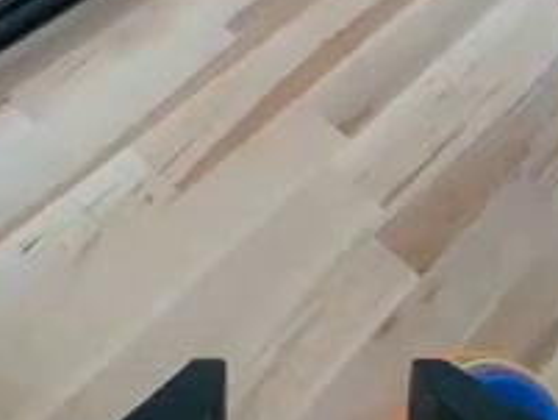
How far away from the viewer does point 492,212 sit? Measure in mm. Somewhere near 582 mm.
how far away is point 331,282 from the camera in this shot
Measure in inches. Roughly 20.6 in from the viewpoint.
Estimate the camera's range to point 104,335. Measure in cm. Around 46.8 cm.
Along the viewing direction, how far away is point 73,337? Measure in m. Depth: 0.463 m.
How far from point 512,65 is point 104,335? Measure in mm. About 361 mm.
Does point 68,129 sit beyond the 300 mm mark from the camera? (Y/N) Y
